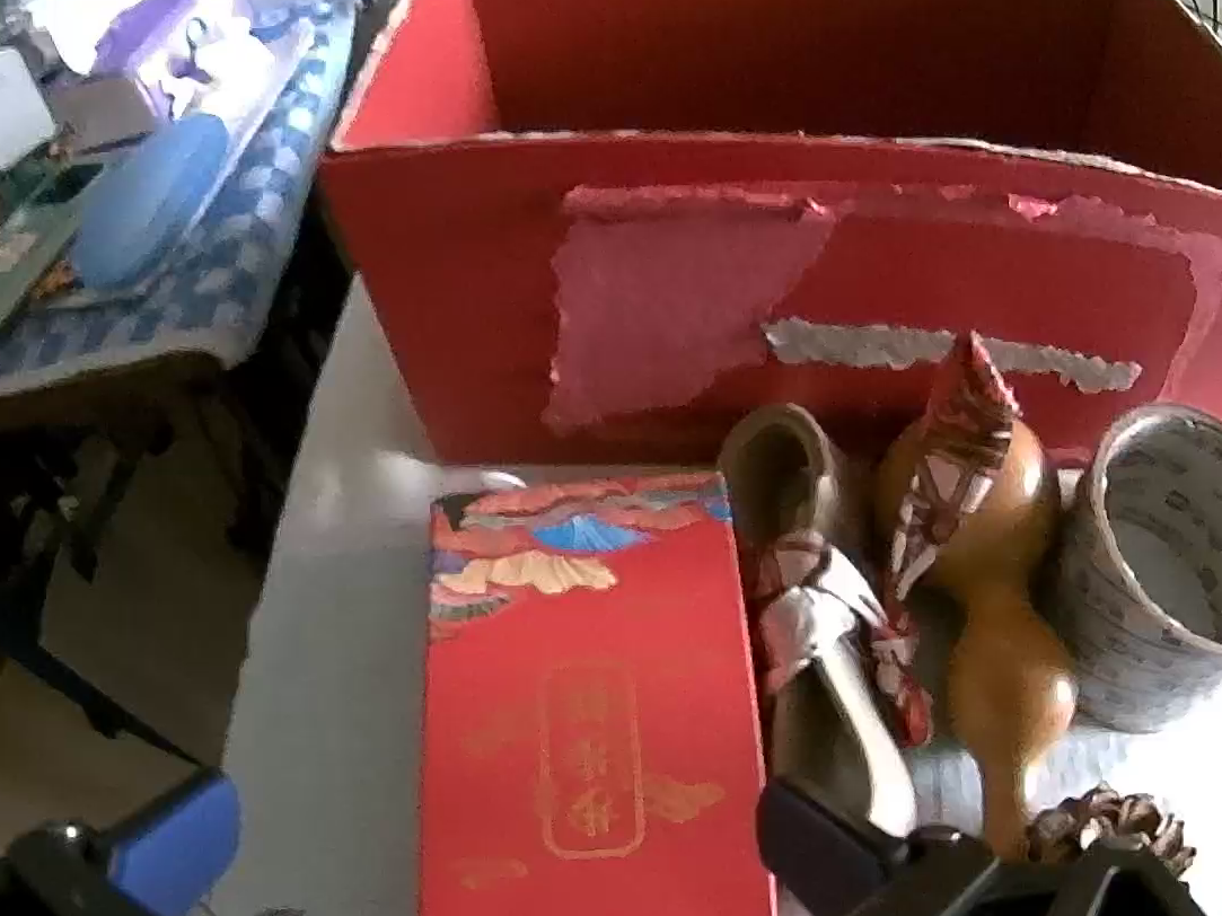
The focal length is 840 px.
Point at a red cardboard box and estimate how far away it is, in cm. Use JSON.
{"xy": [589, 731], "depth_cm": 18.5}
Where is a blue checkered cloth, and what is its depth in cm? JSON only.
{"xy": [207, 298], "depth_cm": 37.7}
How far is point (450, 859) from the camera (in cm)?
17.5
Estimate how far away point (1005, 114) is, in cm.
28.3
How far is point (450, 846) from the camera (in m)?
0.18
